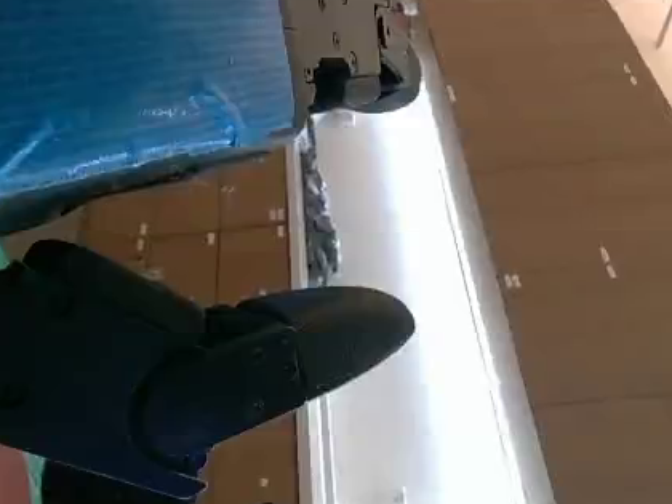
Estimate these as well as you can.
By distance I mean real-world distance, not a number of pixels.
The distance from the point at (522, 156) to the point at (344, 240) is 0.80 meters.
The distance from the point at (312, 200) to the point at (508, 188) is 0.82 meters.
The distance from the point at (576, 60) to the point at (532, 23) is 0.33 meters.
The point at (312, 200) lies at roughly 2.68 meters from the camera.
